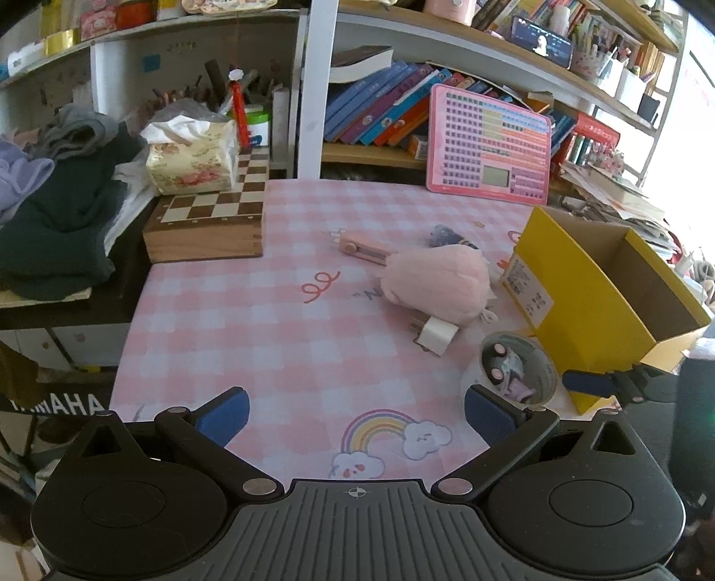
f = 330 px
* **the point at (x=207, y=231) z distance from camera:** 341 mm
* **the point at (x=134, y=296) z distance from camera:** 312 mm
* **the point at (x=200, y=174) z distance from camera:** 350 mm
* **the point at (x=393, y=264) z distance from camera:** 324 mm
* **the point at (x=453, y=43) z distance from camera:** 506 mm
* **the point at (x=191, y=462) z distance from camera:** 68 mm
